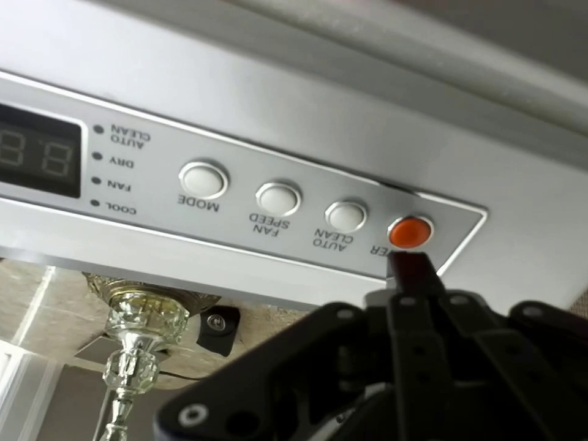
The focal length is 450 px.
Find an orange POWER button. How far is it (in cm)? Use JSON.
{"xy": [413, 228], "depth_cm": 16.7}
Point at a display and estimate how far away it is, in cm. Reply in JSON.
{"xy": [1, 143], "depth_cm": 13.4}
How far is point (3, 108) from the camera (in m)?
0.127
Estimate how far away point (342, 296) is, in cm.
19.6
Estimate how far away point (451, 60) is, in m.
0.140
